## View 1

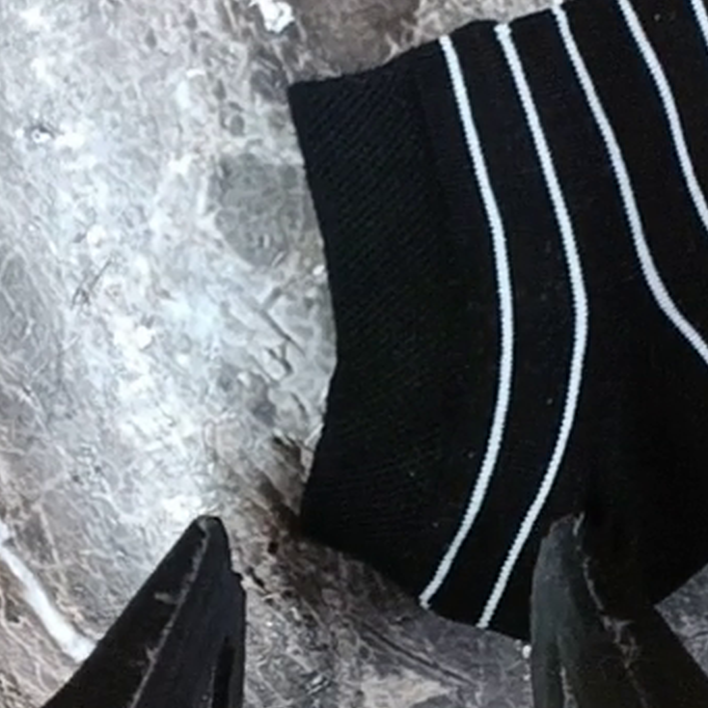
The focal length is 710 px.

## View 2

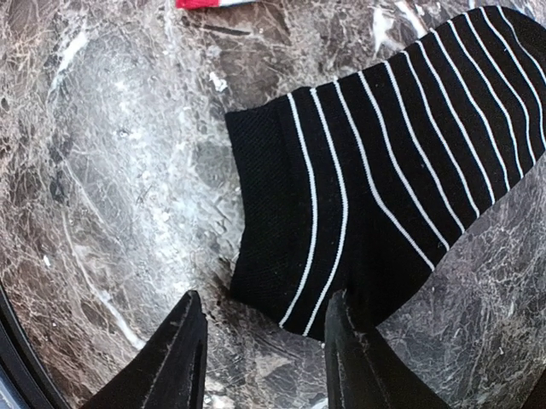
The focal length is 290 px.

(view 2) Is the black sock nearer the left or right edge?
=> Right.
